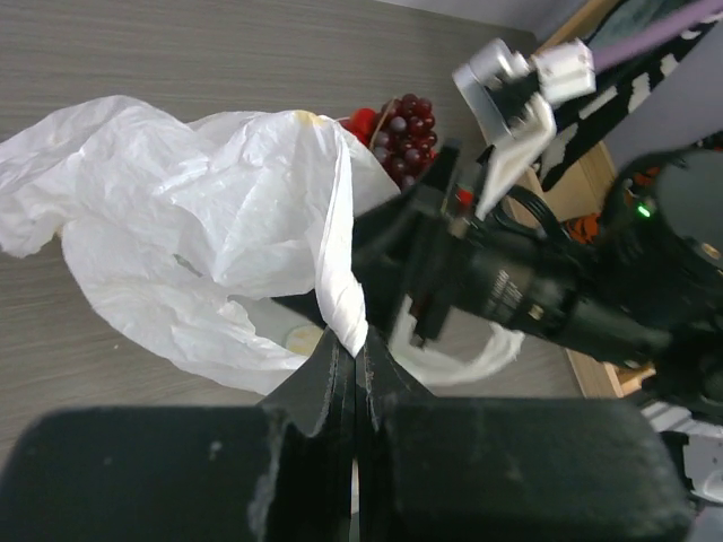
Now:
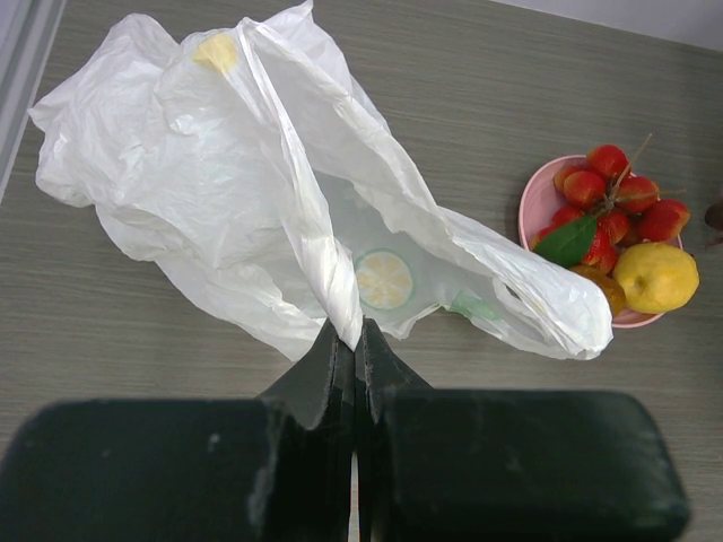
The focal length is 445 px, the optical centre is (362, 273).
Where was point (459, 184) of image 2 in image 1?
hidden
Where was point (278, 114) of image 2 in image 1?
moved
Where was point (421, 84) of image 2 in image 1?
[190, 64]
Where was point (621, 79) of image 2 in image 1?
[375, 44]
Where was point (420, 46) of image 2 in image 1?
[181, 25]
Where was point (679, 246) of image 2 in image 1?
hidden
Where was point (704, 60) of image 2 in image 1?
[437, 23]
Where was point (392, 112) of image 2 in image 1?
[164, 95]
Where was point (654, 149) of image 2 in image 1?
hidden
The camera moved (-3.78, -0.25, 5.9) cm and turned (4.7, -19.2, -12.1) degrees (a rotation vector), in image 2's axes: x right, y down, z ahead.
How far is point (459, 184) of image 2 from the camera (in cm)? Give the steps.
In image 1: hidden, so can't triangulate
Estimated depth ≈ 48.5 cm
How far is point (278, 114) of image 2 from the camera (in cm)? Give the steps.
In image 1: it moved, so can't triangulate
Estimated depth ≈ 12.6 cm
